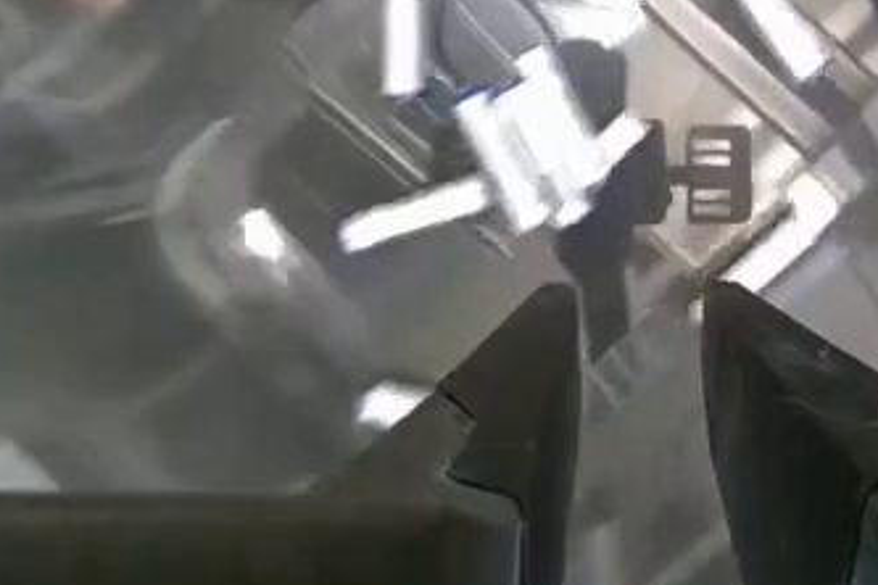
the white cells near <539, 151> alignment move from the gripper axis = Left 1.4cm / down 2.2cm
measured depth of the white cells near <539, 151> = 23.9cm
